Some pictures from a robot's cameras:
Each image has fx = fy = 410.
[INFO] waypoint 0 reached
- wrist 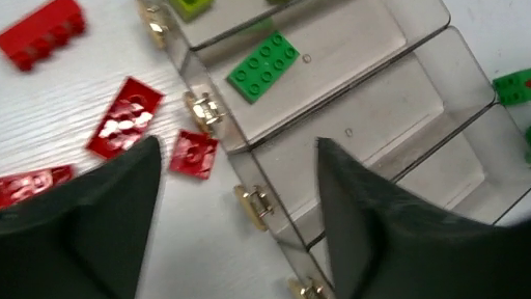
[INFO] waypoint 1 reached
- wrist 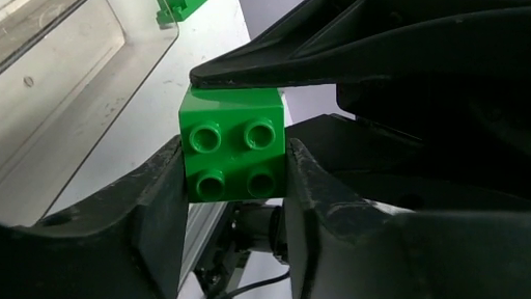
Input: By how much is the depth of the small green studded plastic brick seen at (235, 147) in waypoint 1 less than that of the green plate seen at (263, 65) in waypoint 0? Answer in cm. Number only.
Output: 22.6
